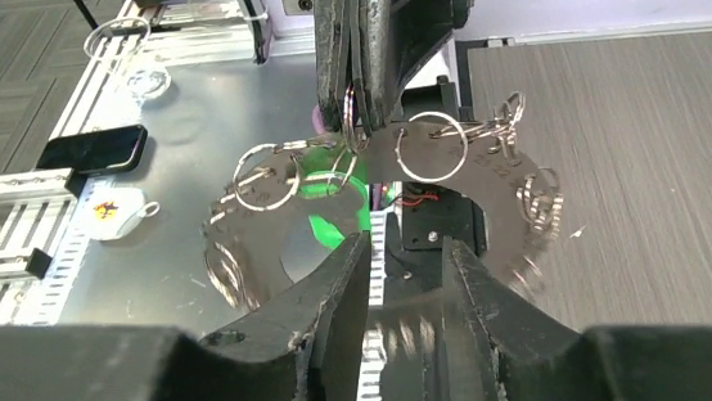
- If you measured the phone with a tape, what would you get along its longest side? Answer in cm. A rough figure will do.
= 14
